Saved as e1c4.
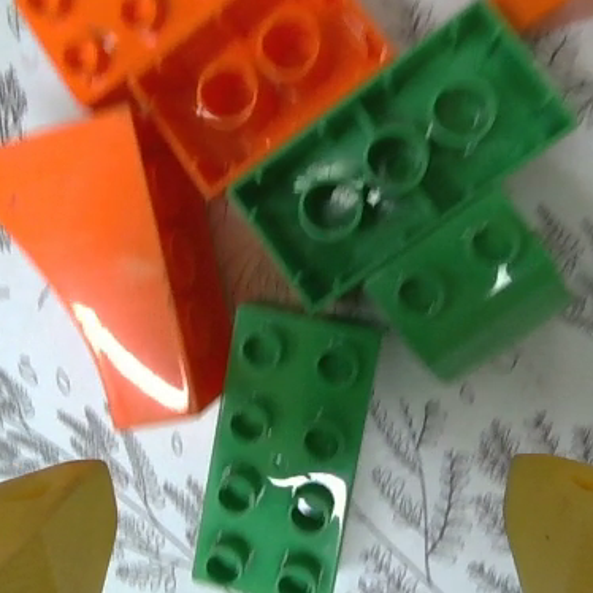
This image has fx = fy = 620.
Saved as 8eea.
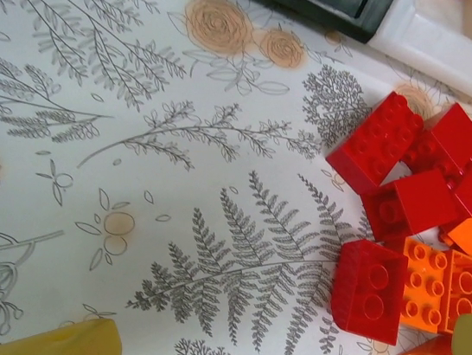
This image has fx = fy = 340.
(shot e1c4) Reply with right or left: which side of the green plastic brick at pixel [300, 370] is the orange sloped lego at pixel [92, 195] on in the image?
left
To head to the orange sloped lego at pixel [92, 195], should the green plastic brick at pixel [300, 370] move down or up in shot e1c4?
up
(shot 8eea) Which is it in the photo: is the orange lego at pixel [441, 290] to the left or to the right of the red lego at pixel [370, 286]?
right
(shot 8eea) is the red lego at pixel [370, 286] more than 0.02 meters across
yes
